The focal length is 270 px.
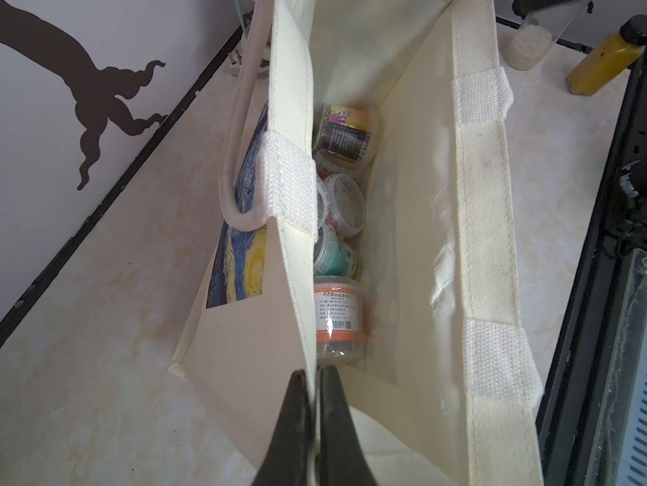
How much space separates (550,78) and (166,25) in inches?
27.83

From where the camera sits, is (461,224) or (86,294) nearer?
(461,224)

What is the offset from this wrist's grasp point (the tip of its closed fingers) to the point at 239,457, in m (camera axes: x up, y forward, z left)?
(-0.208, 0.253, 0.103)

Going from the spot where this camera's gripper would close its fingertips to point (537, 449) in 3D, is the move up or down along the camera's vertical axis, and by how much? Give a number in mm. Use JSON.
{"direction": "down", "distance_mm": 47}

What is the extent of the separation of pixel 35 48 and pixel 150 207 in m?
0.226

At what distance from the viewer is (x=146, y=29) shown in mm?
420

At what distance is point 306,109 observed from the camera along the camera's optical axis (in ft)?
0.444

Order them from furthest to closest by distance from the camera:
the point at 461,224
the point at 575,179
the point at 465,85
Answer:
the point at 575,179 > the point at 465,85 > the point at 461,224

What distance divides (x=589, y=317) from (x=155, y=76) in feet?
2.545

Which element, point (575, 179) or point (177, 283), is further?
point (575, 179)

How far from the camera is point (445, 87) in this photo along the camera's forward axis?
8.76 inches

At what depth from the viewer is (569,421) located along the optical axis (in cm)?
37.0

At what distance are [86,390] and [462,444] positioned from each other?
46.5 centimetres

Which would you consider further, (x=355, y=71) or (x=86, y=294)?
(x=86, y=294)

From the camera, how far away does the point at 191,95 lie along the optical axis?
0.523m

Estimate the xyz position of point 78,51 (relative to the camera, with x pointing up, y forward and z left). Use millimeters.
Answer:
(253, 353, 347)

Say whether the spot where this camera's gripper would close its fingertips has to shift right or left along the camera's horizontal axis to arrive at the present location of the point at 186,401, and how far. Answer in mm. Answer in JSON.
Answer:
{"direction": "left", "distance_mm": 181}

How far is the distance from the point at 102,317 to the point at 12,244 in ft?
0.534

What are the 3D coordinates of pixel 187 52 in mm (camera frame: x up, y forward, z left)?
(345, 498, 263)

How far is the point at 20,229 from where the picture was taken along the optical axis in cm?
37.3

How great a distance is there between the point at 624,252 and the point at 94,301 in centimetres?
79.7

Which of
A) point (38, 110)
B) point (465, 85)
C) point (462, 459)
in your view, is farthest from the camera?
point (38, 110)

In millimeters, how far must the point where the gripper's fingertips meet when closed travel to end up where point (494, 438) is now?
113

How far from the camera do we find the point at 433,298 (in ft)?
0.610

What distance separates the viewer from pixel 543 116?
19.59 inches

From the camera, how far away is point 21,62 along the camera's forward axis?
307 millimetres

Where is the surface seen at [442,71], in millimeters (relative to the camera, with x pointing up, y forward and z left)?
(135, 229, -99)
